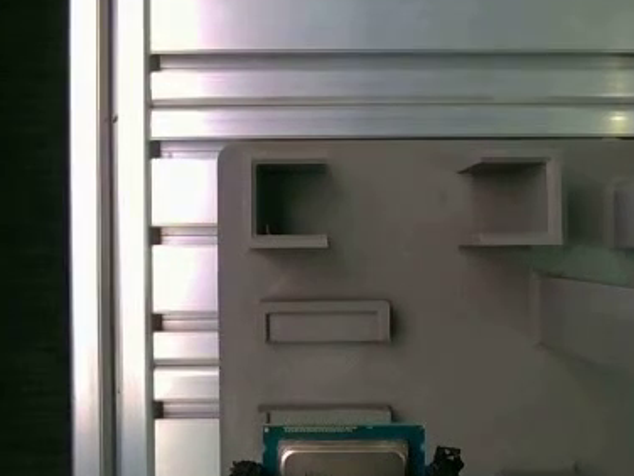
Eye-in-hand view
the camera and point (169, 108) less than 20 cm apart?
No
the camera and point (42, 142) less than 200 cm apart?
Yes
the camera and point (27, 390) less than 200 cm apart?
Yes
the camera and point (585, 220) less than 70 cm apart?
Yes
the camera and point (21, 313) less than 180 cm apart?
Yes
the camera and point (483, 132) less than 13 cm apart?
No
